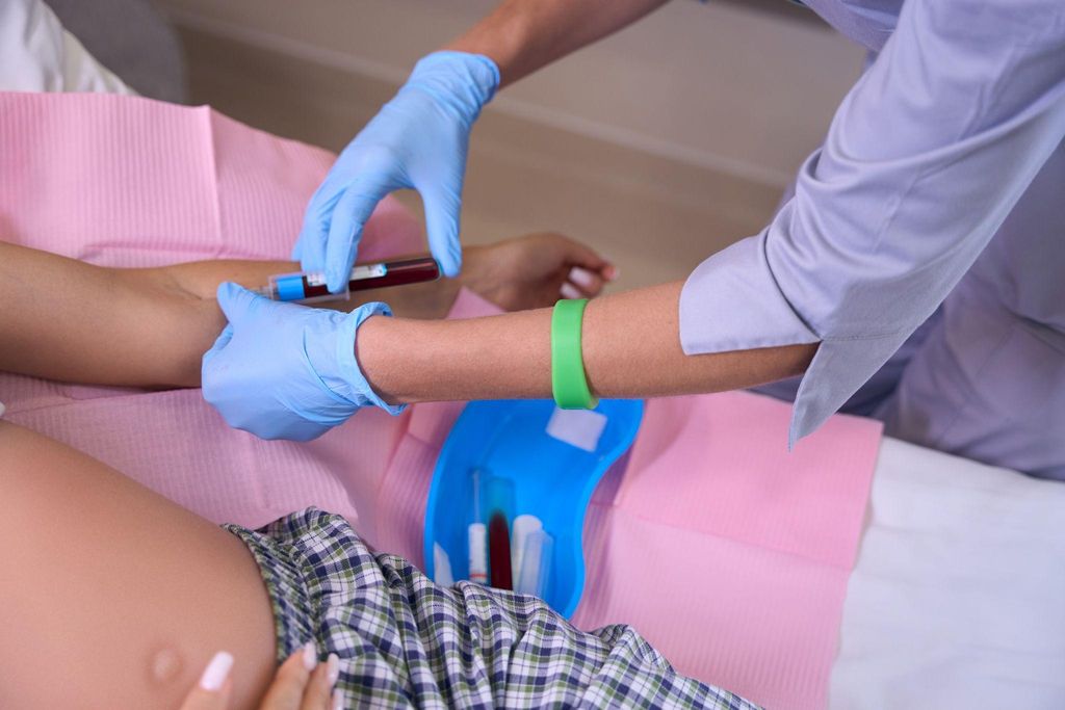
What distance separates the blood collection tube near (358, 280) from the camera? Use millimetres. 799 mm from the camera.
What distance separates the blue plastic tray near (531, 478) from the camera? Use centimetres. I'd estimate 83.1 cm.
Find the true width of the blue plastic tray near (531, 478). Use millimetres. The blue plastic tray near (531, 478): about 133 mm.
